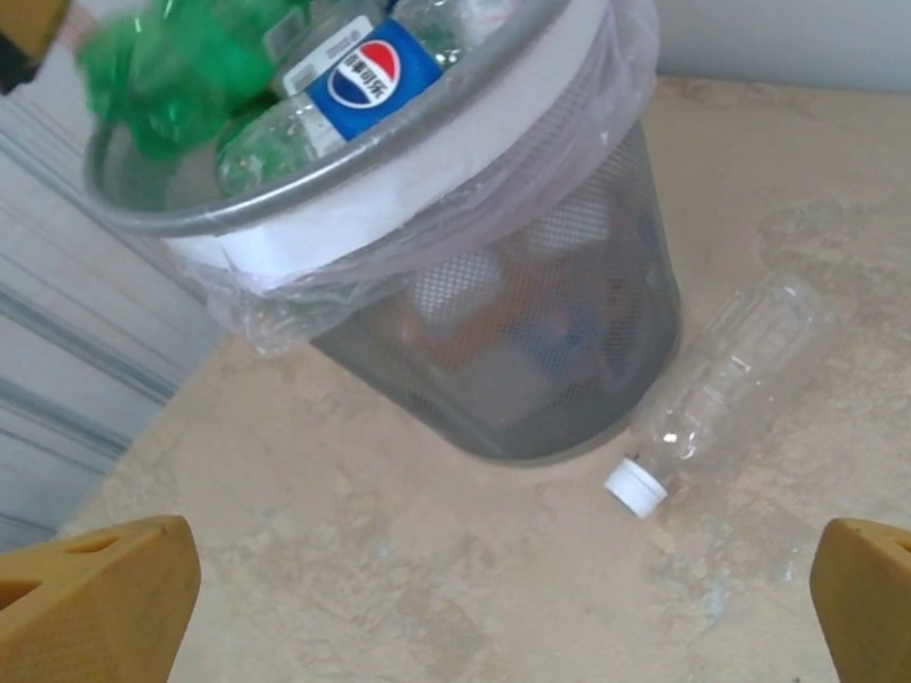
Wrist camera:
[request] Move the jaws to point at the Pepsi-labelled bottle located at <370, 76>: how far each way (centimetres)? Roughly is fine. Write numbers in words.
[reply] five centimetres to the left, five centimetres up
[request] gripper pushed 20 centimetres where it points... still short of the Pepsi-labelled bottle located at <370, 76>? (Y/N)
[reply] N
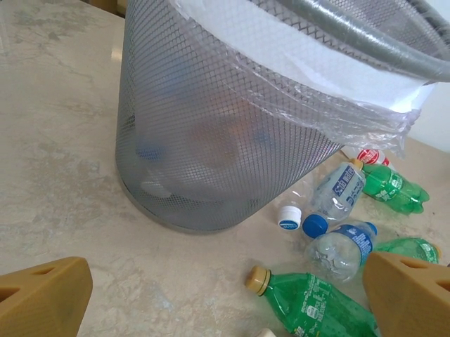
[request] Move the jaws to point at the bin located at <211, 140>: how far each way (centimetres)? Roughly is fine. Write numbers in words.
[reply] one centimetre to the left, zero centimetres up
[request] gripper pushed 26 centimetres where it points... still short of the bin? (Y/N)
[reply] N
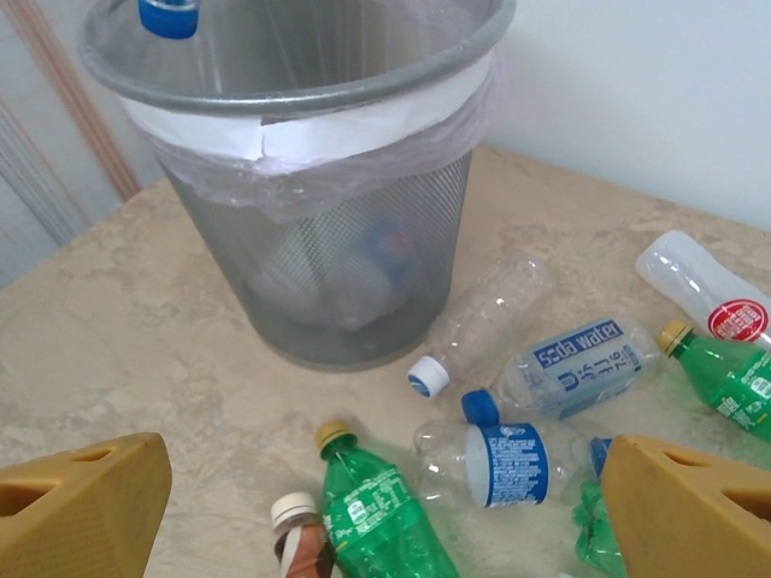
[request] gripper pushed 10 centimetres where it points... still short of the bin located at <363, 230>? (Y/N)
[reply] Y
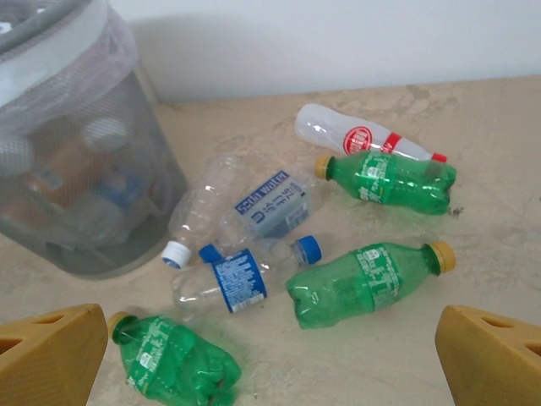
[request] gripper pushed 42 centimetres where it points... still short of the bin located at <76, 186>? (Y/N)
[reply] N
